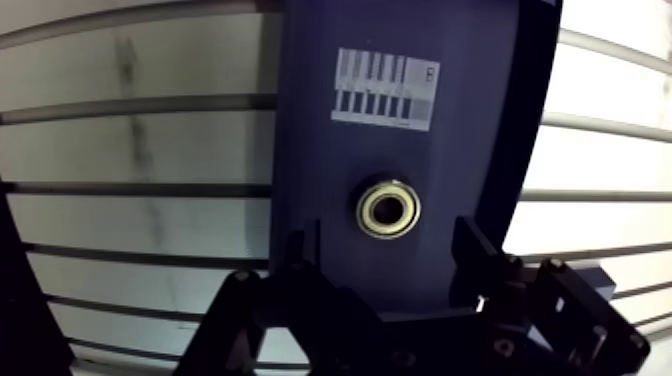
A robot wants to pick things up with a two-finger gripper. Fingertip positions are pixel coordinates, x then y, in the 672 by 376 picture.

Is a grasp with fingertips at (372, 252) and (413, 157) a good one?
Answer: Yes

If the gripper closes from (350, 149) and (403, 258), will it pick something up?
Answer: Yes

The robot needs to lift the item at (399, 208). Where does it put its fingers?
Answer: [[339, 222], [433, 188]]

